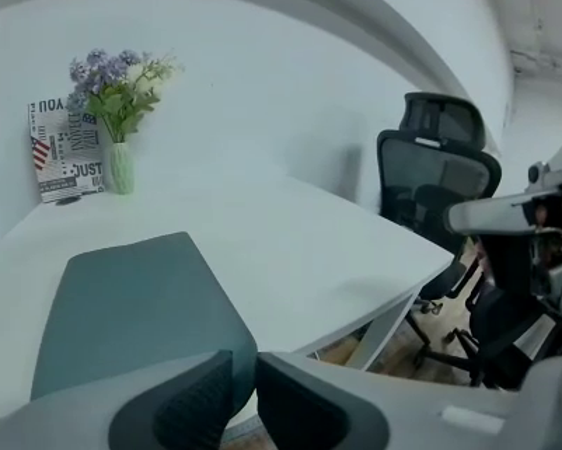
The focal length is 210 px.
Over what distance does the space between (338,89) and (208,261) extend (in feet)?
2.87

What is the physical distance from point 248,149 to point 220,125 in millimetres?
122

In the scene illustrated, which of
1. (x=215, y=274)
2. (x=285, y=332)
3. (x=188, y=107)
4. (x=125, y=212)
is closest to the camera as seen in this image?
(x=285, y=332)

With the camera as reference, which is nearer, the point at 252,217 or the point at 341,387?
the point at 341,387

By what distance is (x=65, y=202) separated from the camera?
1.165ft

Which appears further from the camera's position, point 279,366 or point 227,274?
point 227,274

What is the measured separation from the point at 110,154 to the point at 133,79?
0.19 metres

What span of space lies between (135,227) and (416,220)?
98.9 centimetres

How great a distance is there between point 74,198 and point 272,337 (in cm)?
57.9

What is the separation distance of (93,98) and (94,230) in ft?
0.91

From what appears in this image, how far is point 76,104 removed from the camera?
27.9cm

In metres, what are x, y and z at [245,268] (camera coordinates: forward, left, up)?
(0.244, 0.041, -0.052)

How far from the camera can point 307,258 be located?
28.8 centimetres

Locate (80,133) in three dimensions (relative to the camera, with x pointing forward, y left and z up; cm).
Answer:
(36.6, 47.6, 24.4)

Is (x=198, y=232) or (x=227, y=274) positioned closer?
(x=227, y=274)

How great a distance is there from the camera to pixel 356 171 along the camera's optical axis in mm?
1034

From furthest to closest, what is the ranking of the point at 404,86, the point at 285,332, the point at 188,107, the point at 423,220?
the point at 404,86
the point at 423,220
the point at 188,107
the point at 285,332

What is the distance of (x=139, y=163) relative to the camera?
0.50 m

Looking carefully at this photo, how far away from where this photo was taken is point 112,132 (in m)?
0.38

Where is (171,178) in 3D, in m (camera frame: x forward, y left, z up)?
(0.572, 0.318, 0.144)

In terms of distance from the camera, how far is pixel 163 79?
0.40 metres

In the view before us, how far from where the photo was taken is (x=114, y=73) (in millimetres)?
291

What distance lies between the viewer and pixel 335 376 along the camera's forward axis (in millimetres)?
72
